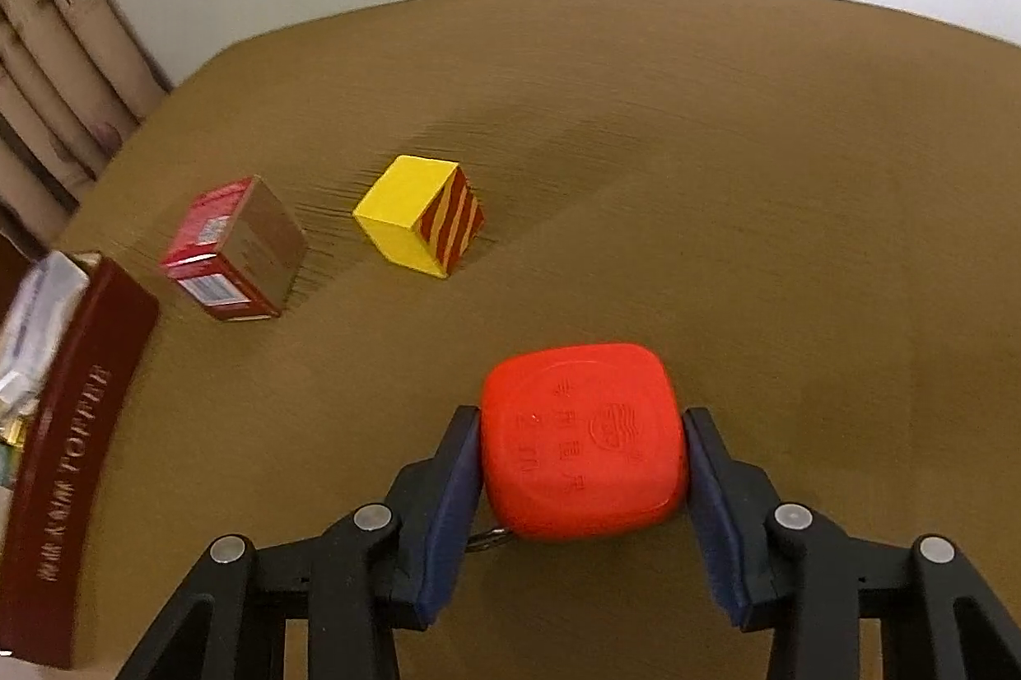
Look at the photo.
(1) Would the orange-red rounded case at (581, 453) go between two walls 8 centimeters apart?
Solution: Yes
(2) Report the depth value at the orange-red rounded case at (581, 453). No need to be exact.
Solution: 9 centimeters
